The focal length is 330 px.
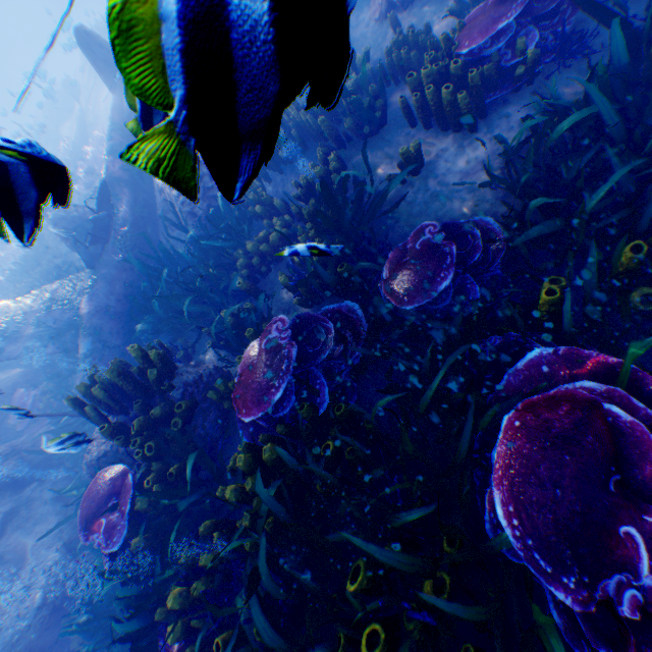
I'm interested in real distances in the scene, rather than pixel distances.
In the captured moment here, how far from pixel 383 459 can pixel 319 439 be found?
82 centimetres

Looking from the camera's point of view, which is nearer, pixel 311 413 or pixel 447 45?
pixel 311 413

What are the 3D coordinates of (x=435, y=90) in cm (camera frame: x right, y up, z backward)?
(147, 316, -436)

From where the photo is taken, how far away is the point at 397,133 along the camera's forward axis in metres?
5.40

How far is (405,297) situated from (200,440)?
10.4 feet

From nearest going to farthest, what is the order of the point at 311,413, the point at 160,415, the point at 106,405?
1. the point at 311,413
2. the point at 160,415
3. the point at 106,405

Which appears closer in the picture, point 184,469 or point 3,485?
point 184,469

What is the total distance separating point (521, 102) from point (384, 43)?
3.96 meters

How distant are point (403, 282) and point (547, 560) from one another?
2.42m

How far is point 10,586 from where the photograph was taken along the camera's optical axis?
6797mm

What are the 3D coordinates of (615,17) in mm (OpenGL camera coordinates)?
(2827, 3006, -3180)

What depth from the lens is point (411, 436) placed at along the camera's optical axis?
3055mm

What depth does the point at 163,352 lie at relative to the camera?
14.7ft

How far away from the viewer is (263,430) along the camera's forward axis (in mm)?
3988

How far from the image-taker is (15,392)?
9.33m

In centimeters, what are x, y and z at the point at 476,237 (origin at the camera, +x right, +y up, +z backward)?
(156, 91, -338)

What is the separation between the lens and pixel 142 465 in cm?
435

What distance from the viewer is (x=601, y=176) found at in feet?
10.2

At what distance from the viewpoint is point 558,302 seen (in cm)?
257

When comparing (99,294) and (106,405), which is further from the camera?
(99,294)

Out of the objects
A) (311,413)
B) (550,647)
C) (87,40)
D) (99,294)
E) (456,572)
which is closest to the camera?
(550,647)

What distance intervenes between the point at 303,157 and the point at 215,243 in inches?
106

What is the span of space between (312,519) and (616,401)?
91.0 inches
